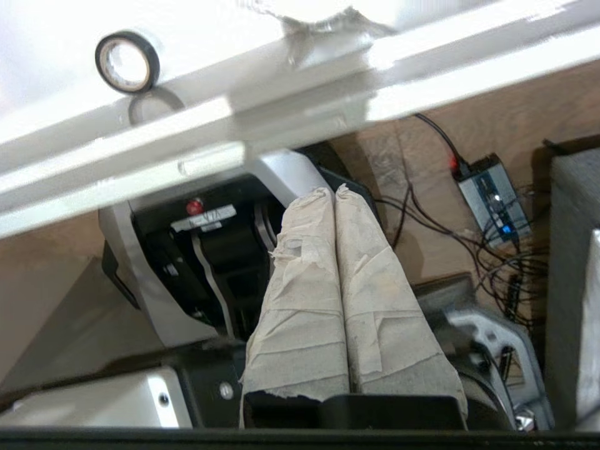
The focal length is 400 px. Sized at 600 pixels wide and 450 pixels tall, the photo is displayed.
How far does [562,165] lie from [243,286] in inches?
26.21

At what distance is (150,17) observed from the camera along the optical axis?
38.5 cm

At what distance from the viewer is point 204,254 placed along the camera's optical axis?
80.1 cm

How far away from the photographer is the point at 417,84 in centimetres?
24.7

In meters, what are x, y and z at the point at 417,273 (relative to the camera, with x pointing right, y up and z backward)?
(0.316, -0.130, -1.082)

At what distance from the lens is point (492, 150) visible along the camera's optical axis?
88.1cm

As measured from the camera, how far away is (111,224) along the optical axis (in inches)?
29.39

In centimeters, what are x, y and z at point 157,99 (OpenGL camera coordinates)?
(-15.3, 13.6, -43.3)

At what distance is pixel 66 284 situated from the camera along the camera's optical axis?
1.039m

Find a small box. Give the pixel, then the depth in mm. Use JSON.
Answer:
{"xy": [489, 194], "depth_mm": 893}

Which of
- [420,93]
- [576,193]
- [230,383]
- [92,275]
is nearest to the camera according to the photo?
[420,93]

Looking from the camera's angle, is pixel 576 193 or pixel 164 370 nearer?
pixel 164 370

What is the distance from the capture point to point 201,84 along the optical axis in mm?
425

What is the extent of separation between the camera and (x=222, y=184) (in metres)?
0.691

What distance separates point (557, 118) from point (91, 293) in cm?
116.5

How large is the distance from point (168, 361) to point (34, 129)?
319 mm

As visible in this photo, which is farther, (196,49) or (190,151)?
(196,49)

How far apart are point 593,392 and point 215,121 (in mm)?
925
